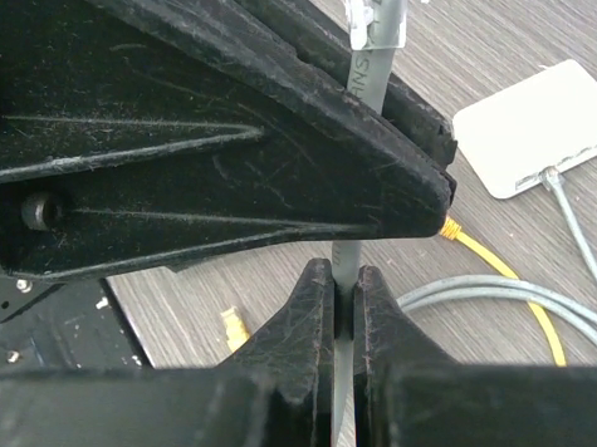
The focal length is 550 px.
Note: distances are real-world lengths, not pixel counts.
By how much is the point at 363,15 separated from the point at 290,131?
20mm

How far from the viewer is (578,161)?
36.0 cm

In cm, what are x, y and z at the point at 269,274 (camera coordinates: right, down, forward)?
(-1.9, 3.6, 39.4)

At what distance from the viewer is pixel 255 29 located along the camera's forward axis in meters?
0.078

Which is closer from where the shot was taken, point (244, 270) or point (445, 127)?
point (445, 127)

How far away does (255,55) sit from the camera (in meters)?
0.075

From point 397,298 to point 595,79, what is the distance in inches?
8.89

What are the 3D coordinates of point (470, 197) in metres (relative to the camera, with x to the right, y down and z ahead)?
(0.123, -0.019, 0.377)

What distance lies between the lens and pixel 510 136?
0.361 metres

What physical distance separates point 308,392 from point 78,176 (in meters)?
0.059

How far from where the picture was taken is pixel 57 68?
0.082 meters

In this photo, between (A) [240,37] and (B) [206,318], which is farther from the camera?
(B) [206,318]

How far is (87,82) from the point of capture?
83 millimetres

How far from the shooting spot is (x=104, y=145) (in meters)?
0.087

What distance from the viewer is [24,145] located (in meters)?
0.088

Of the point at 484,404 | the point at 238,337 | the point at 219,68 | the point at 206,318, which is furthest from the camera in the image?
the point at 206,318

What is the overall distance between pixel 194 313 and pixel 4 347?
0.476ft

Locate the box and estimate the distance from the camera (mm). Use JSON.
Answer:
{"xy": [539, 129], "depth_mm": 357}
